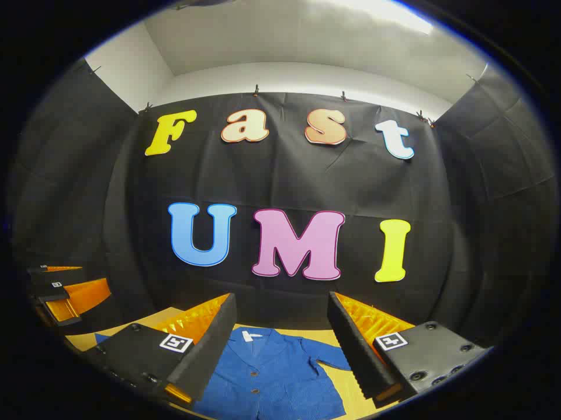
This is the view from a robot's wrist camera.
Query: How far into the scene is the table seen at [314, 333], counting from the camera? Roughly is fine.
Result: Somewhere near 0.68 meters.
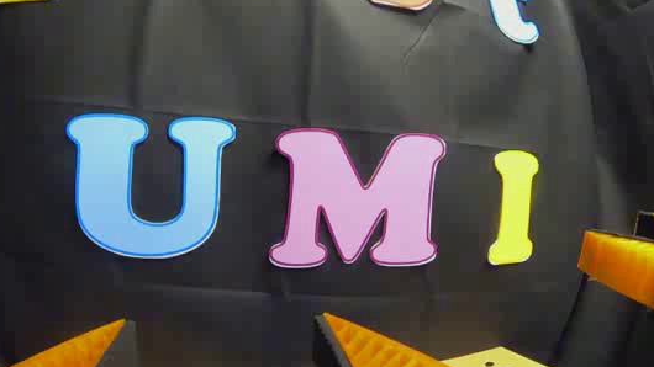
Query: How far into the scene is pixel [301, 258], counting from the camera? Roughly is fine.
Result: Somewhere near 0.78 meters.
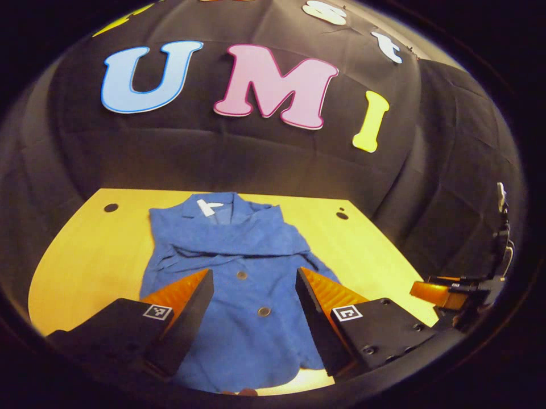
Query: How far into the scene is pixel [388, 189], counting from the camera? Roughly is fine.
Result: Somewhere near 0.88 meters.
